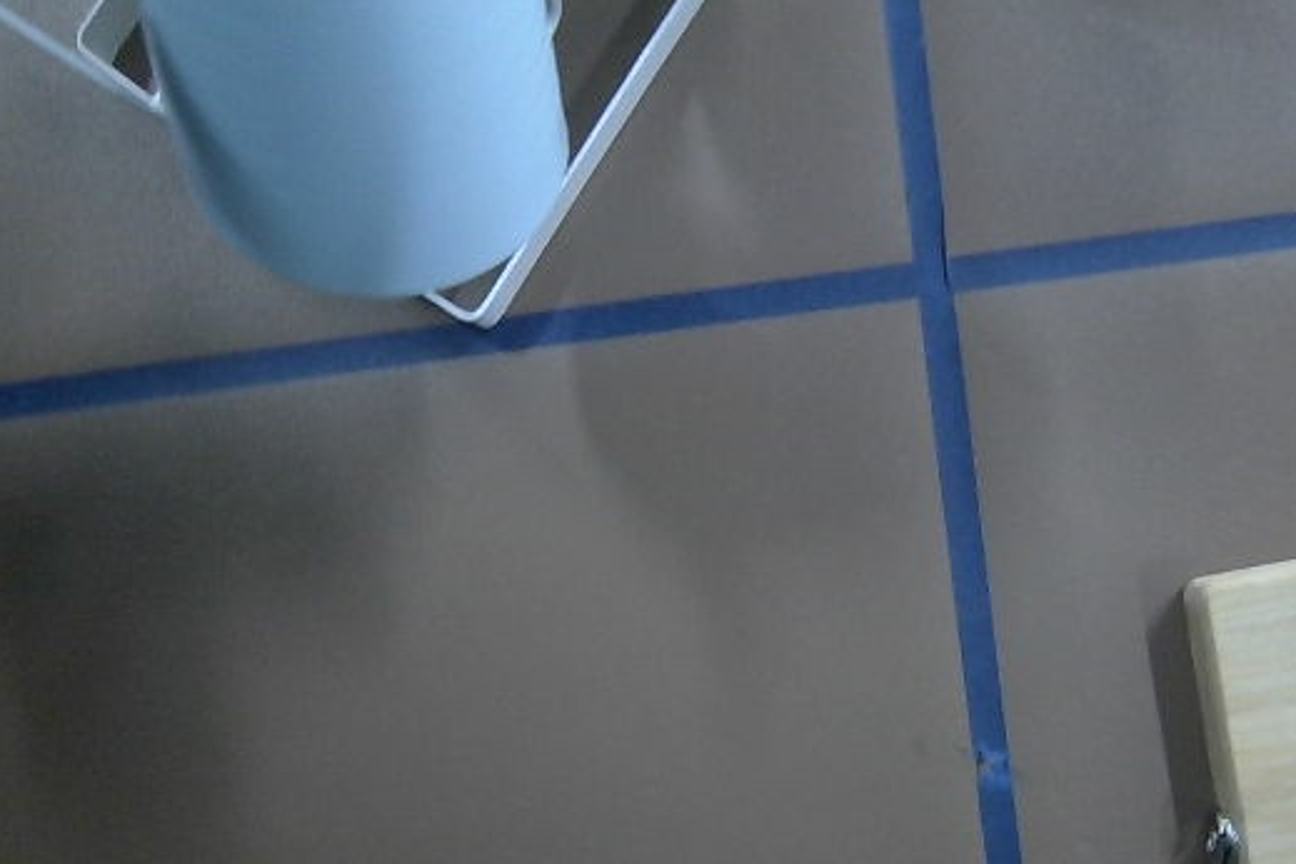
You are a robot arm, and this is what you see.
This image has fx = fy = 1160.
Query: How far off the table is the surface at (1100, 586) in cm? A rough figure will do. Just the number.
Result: 0
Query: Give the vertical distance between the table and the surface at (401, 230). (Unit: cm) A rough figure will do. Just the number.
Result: 11
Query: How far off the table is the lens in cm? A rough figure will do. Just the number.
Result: 31
